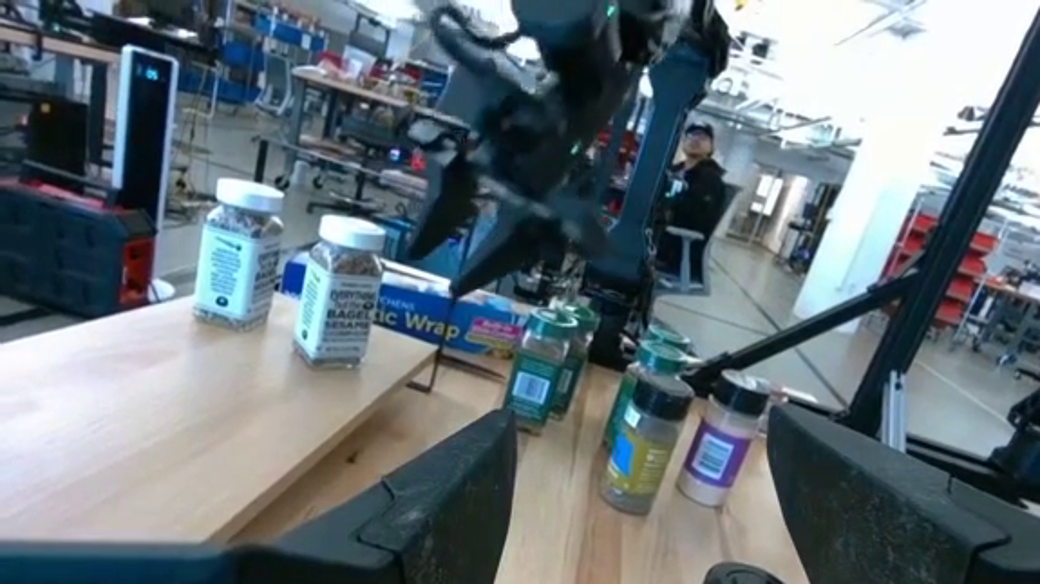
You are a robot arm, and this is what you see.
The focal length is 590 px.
- Can the hand, opened 0.1m, get around the white-lidded jar? Return a boolean.
- true
- How long is the white-lidded jar physically?
- ~0.115m
- Find the depth of the white-lidded jar.
- ~0.429m
